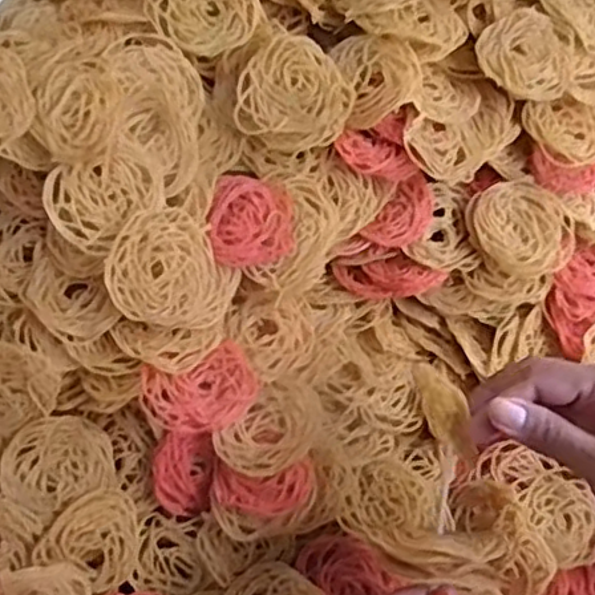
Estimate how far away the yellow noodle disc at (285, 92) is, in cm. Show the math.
Endpoints: (291, 33), (291, 153)
Physical size ≈ 7.1 cm
Size in the image = 153 - 33 = 120 px
Focal length ≈ 790 px
Depth = focal length * physical size / size in the image = 790 * 7.1 / 120 = 46.7 cm
